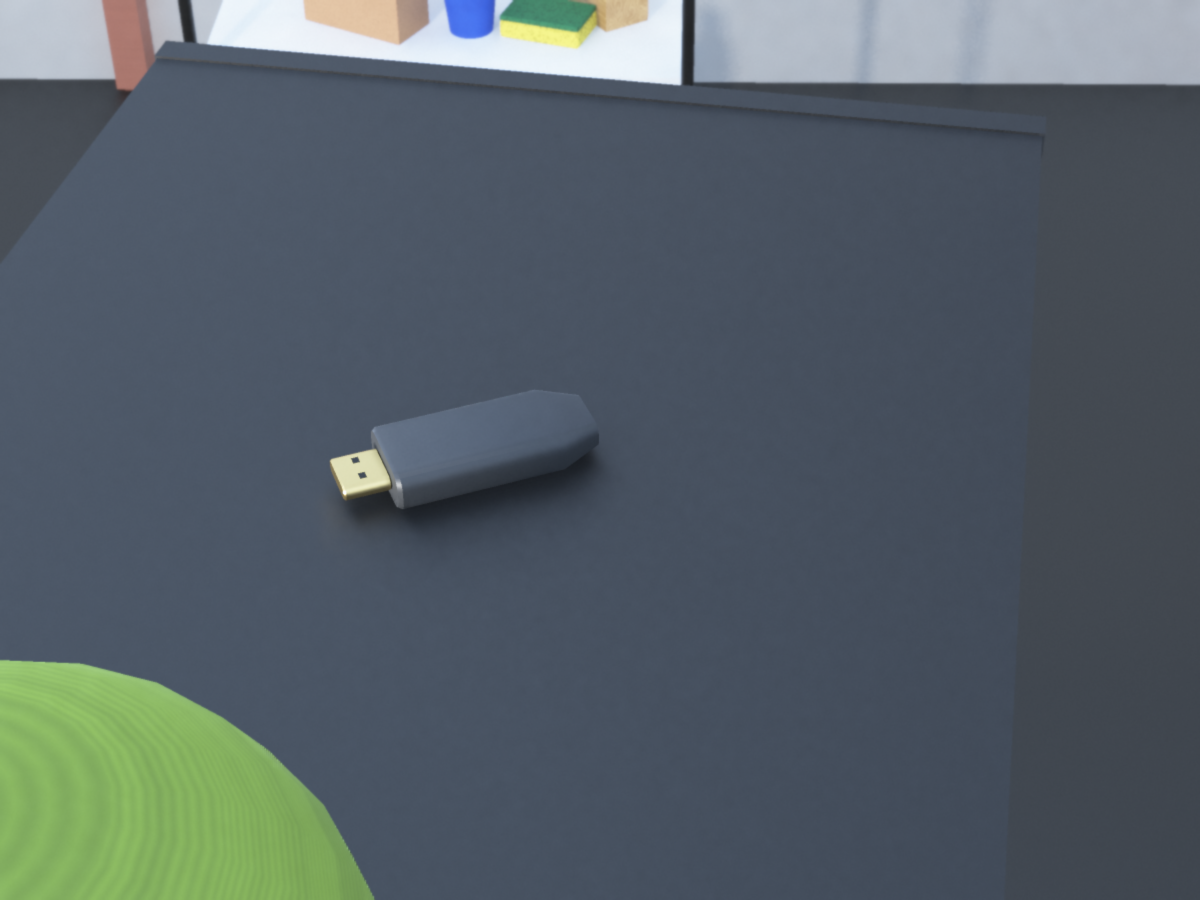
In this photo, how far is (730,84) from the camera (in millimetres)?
3156

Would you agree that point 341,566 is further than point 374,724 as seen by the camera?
Yes

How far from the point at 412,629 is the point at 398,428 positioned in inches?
1.40

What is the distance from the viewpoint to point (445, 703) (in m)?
0.260

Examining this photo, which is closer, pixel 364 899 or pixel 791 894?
pixel 364 899

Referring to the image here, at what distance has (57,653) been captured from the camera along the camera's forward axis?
10.53 inches

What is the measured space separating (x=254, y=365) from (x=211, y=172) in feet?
0.196

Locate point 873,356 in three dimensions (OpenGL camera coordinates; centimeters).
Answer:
(4.2, 1.5, -31.7)

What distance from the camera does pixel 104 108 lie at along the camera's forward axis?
311.3 centimetres

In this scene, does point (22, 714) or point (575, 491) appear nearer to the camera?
point (22, 714)

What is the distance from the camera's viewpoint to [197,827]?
0.164 metres

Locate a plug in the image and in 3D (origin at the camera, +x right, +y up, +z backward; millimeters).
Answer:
(469, 448), at (-18, 0, -290)

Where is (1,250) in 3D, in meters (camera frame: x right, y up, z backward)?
(-0.821, 0.274, -2.807)

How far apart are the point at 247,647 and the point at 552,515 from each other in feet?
0.156

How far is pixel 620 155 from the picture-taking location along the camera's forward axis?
1.199 ft

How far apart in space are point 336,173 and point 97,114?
286.6 cm

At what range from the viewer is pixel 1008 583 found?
0.277m

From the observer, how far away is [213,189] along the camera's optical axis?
14.08 inches
